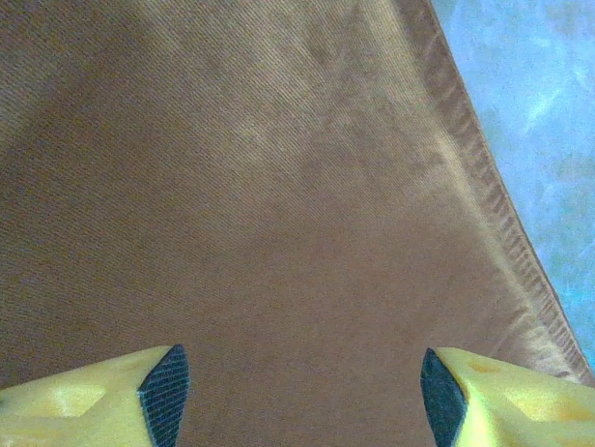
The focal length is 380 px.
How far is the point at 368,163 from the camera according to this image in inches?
6.31

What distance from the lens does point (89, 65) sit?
0.10 meters

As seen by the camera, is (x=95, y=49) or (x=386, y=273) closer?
(x=95, y=49)

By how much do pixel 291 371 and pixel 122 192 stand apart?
4.00 inches

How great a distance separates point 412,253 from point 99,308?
13.8 centimetres

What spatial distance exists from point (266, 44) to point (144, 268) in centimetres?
8.4

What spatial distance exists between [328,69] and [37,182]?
10.2cm

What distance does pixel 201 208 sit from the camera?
0.418 feet

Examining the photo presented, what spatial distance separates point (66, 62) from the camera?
100 millimetres

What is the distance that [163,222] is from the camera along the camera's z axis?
0.12 meters

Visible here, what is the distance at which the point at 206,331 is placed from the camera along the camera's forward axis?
139 mm

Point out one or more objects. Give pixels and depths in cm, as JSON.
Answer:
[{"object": "trousers", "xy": [234, 214], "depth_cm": 13.4}]

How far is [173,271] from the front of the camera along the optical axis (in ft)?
0.42

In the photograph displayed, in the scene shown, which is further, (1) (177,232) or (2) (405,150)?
(2) (405,150)

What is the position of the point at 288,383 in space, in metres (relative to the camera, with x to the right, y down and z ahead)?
(-0.004, 0.070, 0.165)

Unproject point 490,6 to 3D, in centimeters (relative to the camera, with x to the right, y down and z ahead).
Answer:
(9.1, -10.3, 17.7)

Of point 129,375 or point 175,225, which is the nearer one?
point 129,375

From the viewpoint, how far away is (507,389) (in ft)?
0.23
